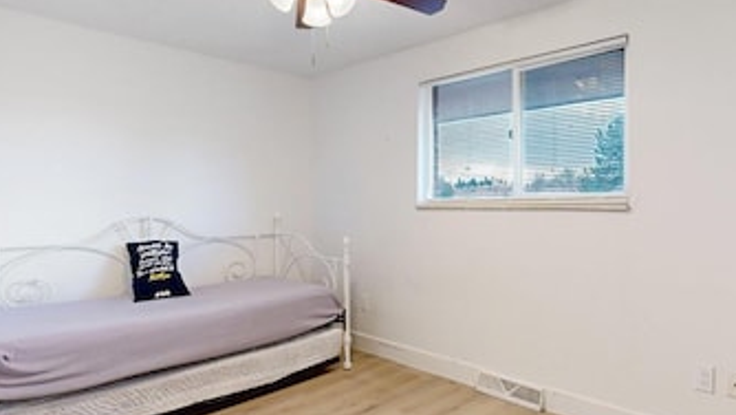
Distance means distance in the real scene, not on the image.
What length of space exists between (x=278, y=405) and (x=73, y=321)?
111cm

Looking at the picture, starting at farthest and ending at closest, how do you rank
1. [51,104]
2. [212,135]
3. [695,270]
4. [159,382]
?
[212,135] → [51,104] → [159,382] → [695,270]

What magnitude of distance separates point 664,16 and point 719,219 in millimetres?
969

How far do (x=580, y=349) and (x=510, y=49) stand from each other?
1726 millimetres

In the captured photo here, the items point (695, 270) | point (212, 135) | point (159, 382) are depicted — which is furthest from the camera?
point (212, 135)

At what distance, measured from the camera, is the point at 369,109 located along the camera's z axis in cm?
384

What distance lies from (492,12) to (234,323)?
2.26 metres

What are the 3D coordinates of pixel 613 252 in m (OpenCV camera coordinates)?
(1.24, 0.23, 2.38)

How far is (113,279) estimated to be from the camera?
3.51 metres

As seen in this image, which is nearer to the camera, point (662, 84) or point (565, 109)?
point (662, 84)

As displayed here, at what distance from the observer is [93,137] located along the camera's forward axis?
3427 millimetres

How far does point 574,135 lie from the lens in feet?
8.78

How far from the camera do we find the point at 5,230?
314cm

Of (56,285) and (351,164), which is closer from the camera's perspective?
(56,285)

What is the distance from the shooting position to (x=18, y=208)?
10.4 feet

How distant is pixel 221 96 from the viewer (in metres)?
3.93

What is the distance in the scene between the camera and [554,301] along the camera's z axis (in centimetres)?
265

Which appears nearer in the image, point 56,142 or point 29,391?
point 29,391

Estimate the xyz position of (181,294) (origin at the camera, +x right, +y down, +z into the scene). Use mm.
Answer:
(-1115, 539, 3328)

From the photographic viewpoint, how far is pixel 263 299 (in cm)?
314

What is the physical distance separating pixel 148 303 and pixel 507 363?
211cm

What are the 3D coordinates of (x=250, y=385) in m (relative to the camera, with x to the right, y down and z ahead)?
(-0.64, 1.01, 3.00)

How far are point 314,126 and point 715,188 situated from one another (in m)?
3.11
